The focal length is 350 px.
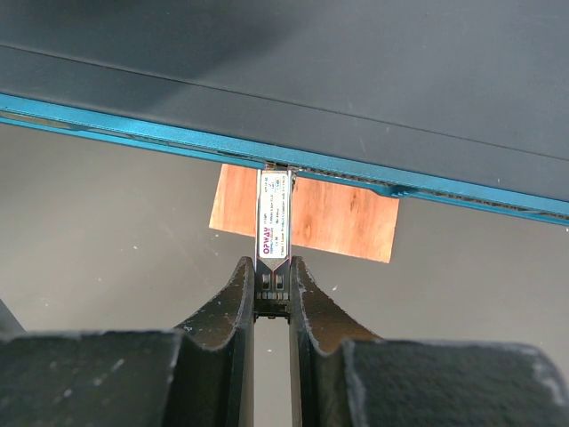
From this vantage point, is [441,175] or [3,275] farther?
[3,275]

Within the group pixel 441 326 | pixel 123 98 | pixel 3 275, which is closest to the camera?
pixel 123 98

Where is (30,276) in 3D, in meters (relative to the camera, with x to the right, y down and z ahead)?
(-0.280, 0.066, 0.380)

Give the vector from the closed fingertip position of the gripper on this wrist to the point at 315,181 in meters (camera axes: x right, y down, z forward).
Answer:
(0.041, -0.062, 0.272)

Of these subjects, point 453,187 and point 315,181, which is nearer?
point 453,187

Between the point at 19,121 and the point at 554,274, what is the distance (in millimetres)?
587

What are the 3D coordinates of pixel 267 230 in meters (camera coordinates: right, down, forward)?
(-0.006, 0.005, 0.129)

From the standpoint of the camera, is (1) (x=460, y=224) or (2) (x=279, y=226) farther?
(1) (x=460, y=224)

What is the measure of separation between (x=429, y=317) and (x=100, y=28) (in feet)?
1.467

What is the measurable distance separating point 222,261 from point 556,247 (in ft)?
1.473

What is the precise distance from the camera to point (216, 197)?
40.8cm

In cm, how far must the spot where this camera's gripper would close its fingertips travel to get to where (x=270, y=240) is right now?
2.2

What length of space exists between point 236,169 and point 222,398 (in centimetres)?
36.8

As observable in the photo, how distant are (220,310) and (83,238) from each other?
1.206ft

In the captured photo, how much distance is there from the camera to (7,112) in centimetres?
11.9

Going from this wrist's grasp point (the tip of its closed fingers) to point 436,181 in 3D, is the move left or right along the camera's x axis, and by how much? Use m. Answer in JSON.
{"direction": "right", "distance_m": 0.059}

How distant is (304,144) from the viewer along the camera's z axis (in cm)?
12.2

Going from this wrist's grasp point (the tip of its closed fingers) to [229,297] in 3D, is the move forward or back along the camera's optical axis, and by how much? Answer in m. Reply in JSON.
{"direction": "back", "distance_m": 0.050}

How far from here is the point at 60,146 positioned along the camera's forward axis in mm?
394

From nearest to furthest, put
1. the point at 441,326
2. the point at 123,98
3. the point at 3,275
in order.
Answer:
the point at 123,98
the point at 3,275
the point at 441,326

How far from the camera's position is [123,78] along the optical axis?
116 millimetres

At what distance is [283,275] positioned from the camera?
0.429ft

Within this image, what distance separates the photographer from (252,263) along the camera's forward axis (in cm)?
13.5

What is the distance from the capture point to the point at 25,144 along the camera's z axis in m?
0.389

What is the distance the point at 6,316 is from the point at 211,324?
42.0 centimetres

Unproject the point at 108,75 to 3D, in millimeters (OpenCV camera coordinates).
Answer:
(-59, -47, 115)

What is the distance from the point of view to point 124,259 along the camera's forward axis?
39.5 cm
